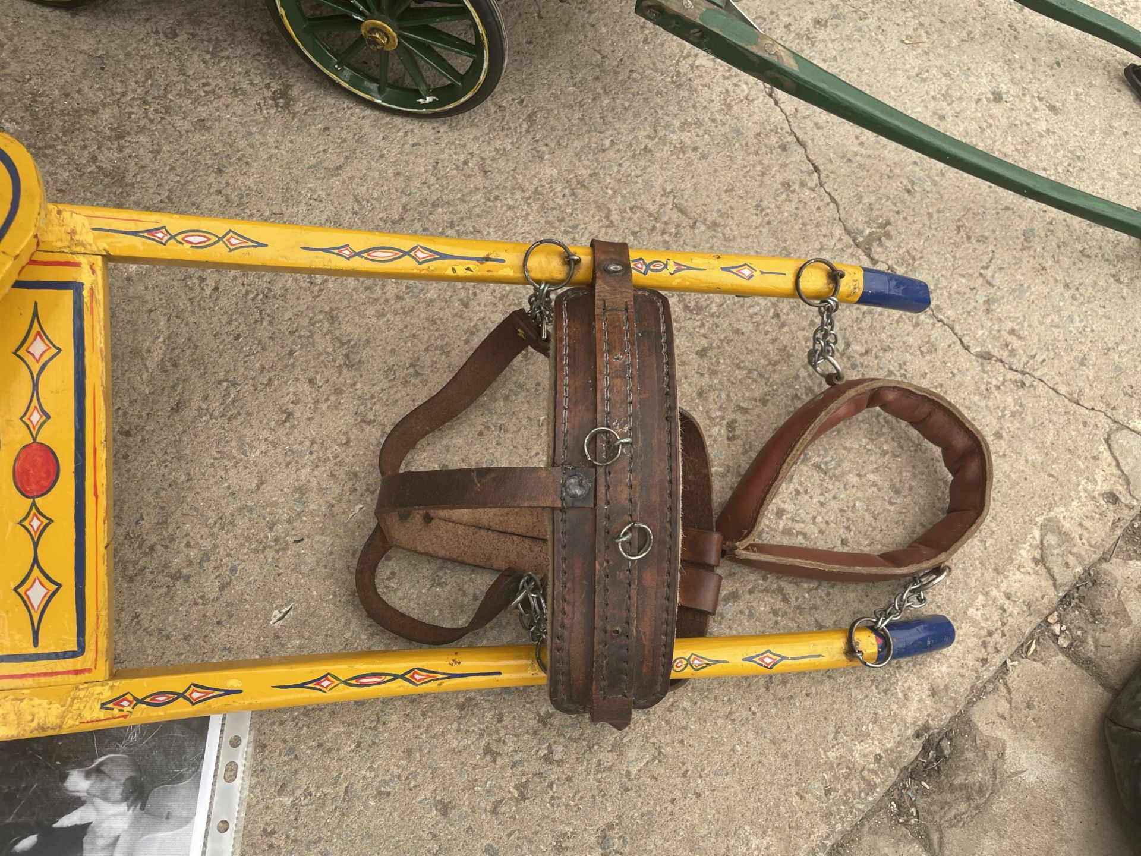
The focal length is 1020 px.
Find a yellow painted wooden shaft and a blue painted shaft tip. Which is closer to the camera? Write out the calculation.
Yellow painted wooden shaft: pixel (411, 256), depth ≈ 43.5 cm
Blue painted shaft tip: pixel (920, 636), depth ≈ 49.9 cm
Depths: 43.5 < 49.9
Closer to the camera: yellow painted wooden shaft
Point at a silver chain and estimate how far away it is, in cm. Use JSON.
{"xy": [825, 327], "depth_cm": 47.8}
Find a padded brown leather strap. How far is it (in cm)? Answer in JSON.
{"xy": [627, 498], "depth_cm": 40.1}
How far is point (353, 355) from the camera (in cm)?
54.1
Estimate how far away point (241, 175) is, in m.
0.569
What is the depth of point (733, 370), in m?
0.562
